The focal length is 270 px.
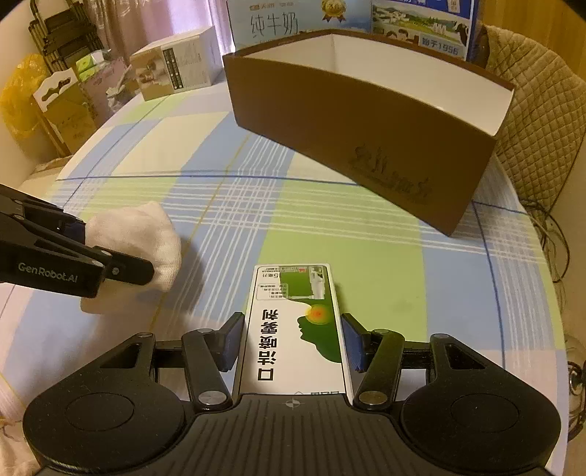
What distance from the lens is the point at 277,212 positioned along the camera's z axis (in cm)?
27.4

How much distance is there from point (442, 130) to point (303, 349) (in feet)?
0.605

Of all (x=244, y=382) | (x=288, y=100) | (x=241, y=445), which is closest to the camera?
(x=241, y=445)

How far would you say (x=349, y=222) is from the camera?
26.0 centimetres

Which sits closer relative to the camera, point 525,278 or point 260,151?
point 525,278

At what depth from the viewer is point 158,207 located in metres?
0.217

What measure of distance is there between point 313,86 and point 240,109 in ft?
0.507

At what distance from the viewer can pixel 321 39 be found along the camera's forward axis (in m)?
0.380

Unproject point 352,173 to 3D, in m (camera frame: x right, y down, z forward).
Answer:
(0.065, -0.087, 0.285)

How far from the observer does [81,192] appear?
0.343m

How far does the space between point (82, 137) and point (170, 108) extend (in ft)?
2.931

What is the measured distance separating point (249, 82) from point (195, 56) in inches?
11.88

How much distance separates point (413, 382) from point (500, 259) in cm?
16.2

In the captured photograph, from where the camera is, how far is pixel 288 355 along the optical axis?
0.387 ft

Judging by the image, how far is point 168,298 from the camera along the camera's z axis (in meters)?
0.226

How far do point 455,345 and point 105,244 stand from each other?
205mm

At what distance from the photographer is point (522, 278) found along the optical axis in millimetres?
203

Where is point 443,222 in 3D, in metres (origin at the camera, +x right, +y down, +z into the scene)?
(0.144, -0.029, 0.233)

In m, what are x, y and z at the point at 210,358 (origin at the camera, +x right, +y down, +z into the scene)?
(-0.025, 0.032, 0.076)

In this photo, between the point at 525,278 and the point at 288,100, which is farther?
the point at 288,100

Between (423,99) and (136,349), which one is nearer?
(136,349)

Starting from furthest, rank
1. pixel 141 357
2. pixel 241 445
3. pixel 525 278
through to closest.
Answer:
pixel 525 278, pixel 141 357, pixel 241 445

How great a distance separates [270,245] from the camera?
252 millimetres
